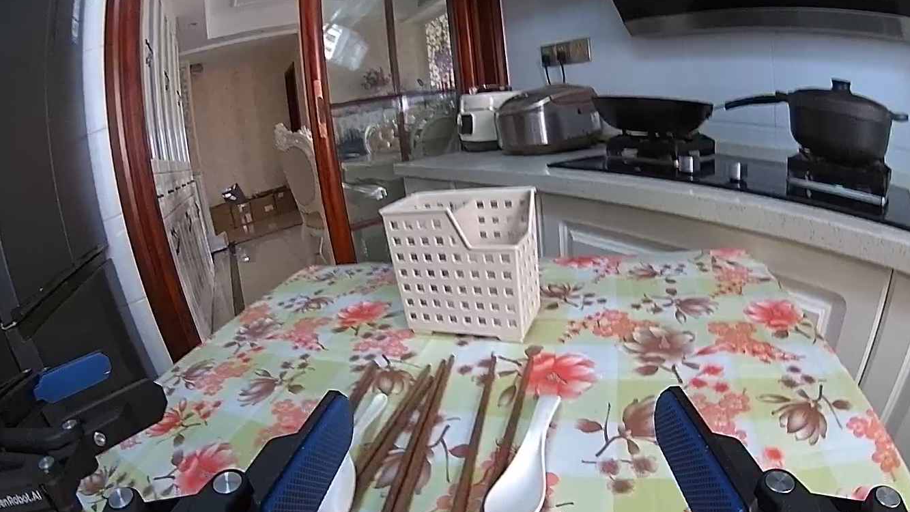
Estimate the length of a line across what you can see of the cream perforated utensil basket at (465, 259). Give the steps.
Physical size ≈ 16.3 cm
Opposite edges: (457, 190), (463, 333)
Size in pixels = √((463 − 457)² + (333 − 190)²) = 143 px
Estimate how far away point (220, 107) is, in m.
4.380
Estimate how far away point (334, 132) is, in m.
1.438
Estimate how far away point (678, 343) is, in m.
0.407
